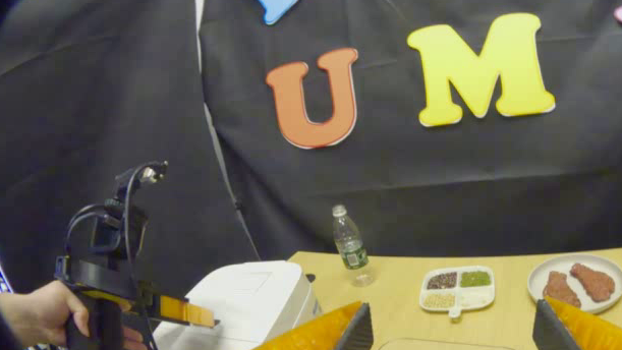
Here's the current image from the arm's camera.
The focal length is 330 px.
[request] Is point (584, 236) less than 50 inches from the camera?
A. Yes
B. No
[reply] A
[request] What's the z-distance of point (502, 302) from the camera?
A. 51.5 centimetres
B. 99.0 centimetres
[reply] A
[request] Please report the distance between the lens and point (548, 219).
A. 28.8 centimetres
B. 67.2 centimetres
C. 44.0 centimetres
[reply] B
